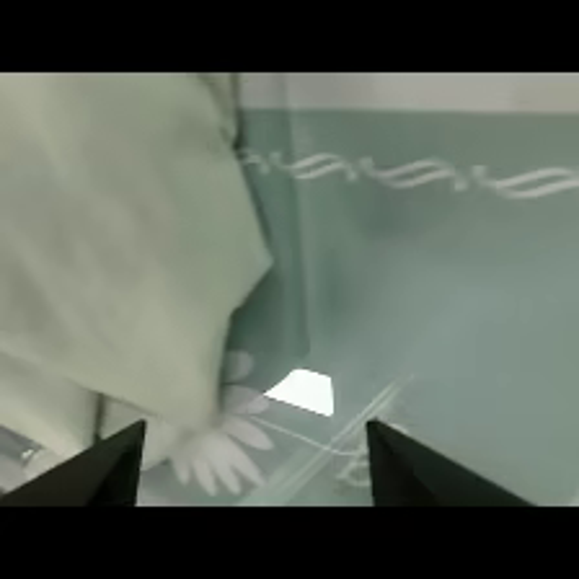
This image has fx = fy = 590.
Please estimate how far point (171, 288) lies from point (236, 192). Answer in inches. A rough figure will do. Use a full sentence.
A straight line from point (171, 288) to point (236, 192) would be 2 inches long.
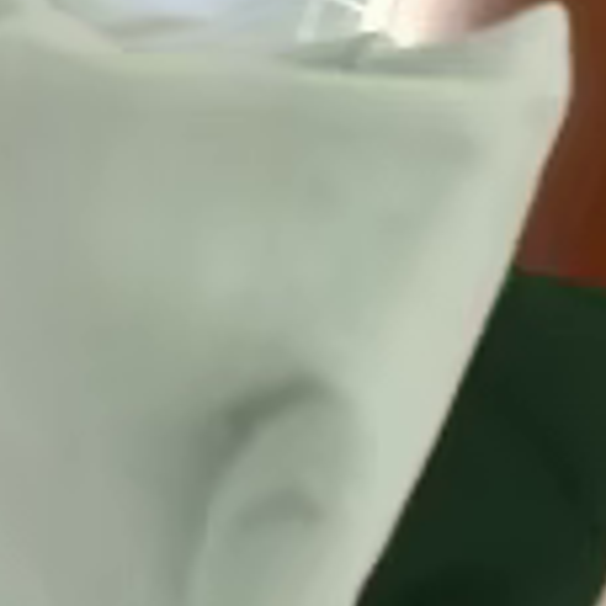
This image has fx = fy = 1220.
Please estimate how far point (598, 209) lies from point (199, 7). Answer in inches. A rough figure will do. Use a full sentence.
A straight line from point (598, 209) to point (199, 7) would be 40 inches long.
